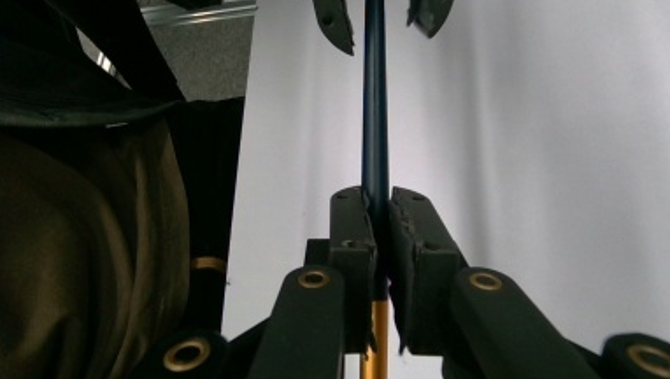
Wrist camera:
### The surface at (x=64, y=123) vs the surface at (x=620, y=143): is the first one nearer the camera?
Nope.

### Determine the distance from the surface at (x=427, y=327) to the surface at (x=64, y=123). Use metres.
0.318 m.

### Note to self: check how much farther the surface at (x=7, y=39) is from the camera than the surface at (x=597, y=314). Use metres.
0.113 m.

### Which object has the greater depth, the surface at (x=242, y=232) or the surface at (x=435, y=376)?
The surface at (x=242, y=232).

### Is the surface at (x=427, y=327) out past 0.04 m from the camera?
Yep.

